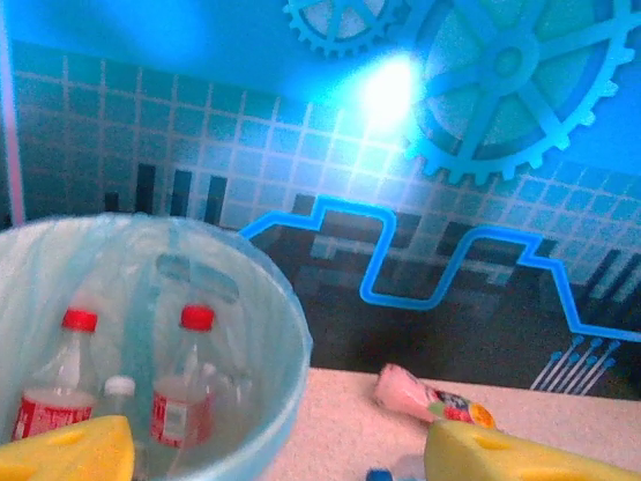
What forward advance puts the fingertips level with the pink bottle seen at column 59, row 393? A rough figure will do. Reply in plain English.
Still 24 centimeters.
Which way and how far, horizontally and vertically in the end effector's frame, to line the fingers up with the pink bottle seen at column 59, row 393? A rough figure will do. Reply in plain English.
You'd move 20 centimeters to the left and 21 centimeters down.
